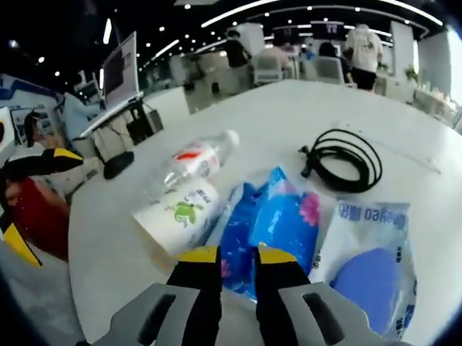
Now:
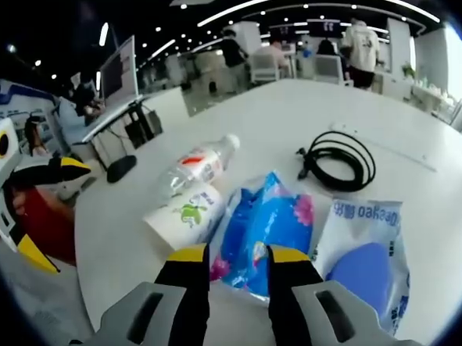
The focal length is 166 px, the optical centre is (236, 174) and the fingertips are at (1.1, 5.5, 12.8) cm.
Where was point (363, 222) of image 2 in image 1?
[369, 225]
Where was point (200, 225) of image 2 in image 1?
[195, 224]
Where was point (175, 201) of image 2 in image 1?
[168, 198]
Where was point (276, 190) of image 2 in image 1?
[282, 187]
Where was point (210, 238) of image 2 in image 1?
[206, 238]
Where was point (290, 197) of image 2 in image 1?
[296, 194]
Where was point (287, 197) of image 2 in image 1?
[292, 195]
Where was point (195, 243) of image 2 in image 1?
[189, 243]
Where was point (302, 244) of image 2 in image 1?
[307, 246]
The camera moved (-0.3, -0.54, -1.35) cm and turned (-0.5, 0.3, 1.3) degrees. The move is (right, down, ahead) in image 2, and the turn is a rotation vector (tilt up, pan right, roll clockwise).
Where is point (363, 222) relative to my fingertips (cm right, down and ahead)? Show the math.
In image 1: (369, 225)
Lens distortion: too large to triangulate
Estimated depth ≈ 13.8 cm
Right of the camera ≈ 13.9 cm
Down from the camera ≈ 5.2 cm
From the fingertips = (right, down, depth) - fingertips = (13.9, 5.2, 13.8) - (1.1, 5.5, 12.8) = (12.8, -0.3, 1.0) cm
Between the fingers? no
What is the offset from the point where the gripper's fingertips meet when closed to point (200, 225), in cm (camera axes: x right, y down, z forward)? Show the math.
In image 1: (195, 224)
Lens distortion: small
With the camera's turn undone = (195, 224) rotated by (0.5, -0.3, -1.3) degrees = (195, 223)
Disparity in x = 195 - 200 = -5 px, too small to triangulate
Estimated depth ≈ 14.8 cm
Right of the camera ≈ -3.4 cm
Down from the camera ≈ 4.7 cm
From the fingertips = (right, down, depth) - fingertips = (-3.4, 4.7, 14.8) - (1.1, 5.5, 12.8) = (-4.5, -0.8, 2.0) cm
Between the fingers? no
